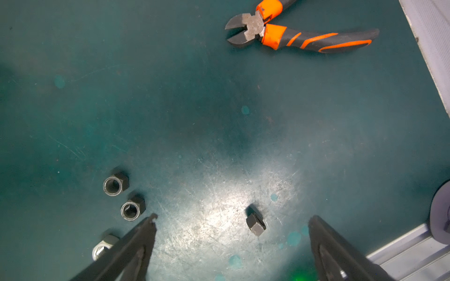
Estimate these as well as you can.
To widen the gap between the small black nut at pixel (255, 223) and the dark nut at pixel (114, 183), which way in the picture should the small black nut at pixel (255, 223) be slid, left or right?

right

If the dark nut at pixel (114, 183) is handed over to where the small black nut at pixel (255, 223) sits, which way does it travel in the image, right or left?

right

